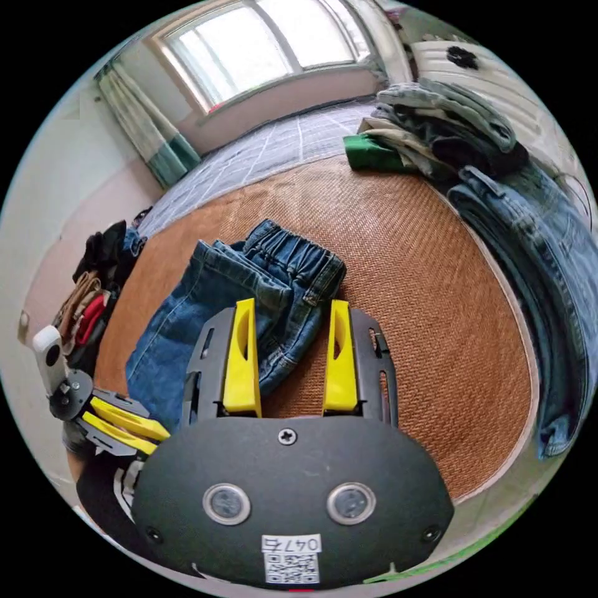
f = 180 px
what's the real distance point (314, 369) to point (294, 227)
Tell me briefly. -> Somewhere around 250 millimetres.
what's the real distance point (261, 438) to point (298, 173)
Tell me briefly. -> Somewhere around 552 millimetres.
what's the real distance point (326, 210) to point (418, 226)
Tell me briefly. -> Somewhere around 167 millimetres.
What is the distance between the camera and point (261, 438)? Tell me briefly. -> Maybe 43 millimetres.
